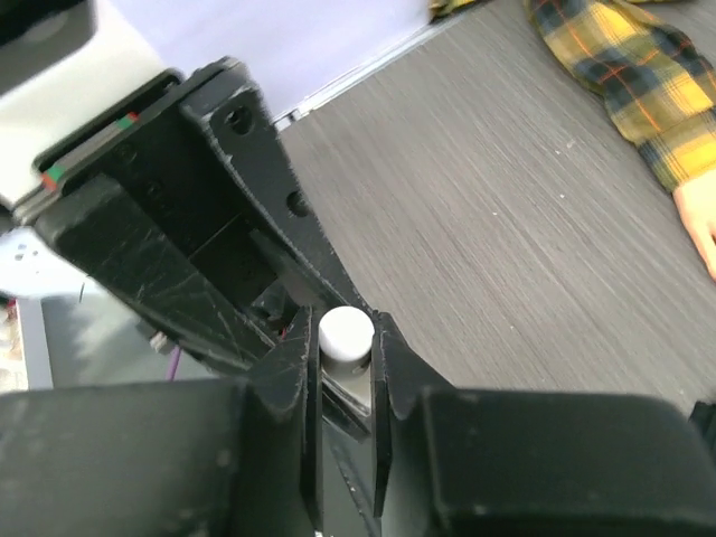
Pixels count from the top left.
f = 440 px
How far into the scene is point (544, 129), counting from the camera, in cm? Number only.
50.3
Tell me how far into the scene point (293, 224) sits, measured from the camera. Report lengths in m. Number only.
0.145
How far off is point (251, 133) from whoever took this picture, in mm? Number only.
130
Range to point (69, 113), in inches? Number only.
4.6
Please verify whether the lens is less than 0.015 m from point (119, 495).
No
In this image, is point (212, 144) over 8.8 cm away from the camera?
Yes
